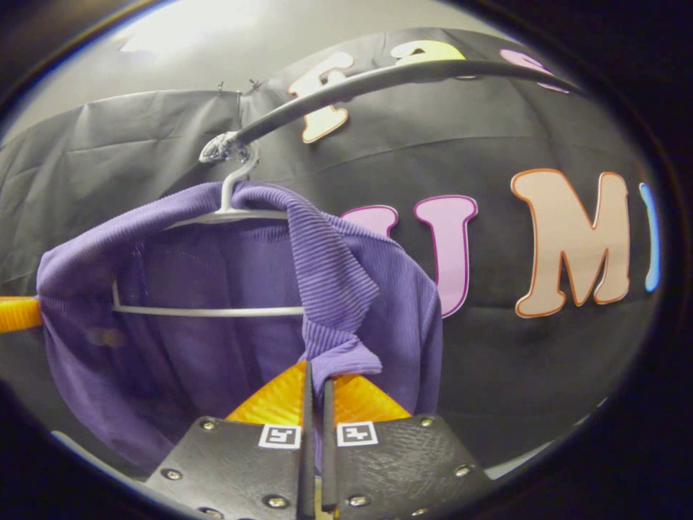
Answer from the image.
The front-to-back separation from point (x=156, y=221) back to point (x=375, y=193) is 370 mm.
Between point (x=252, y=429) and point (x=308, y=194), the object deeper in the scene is point (x=308, y=194).
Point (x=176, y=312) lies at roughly 137 mm from the camera.
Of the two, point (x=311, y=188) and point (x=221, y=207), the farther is point (x=311, y=188).
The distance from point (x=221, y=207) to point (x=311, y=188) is 460 mm.
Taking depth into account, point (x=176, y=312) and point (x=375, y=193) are 458 mm apart.
